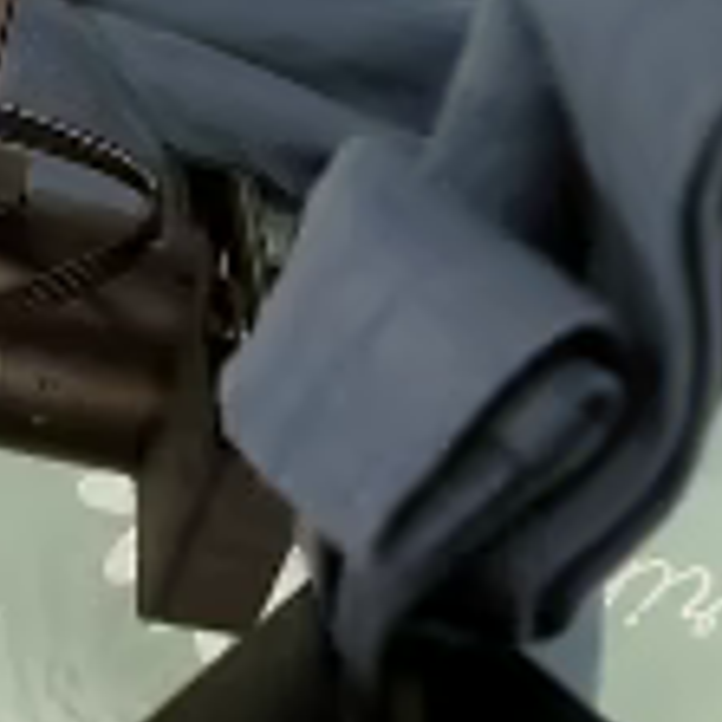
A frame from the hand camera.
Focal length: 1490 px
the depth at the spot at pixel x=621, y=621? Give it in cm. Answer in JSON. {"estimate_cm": 42.7}
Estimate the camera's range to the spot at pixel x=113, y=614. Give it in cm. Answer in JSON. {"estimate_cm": 50.8}
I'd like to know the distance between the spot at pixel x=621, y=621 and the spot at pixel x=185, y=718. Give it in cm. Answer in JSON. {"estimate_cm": 29.8}
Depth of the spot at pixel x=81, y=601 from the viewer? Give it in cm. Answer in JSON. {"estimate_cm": 51.3}
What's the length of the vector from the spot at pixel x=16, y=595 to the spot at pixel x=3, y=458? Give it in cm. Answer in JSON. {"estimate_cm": 4.9}
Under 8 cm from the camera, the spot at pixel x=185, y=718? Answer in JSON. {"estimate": false}
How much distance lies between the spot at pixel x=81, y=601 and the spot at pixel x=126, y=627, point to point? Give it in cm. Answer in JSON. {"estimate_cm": 2.0}
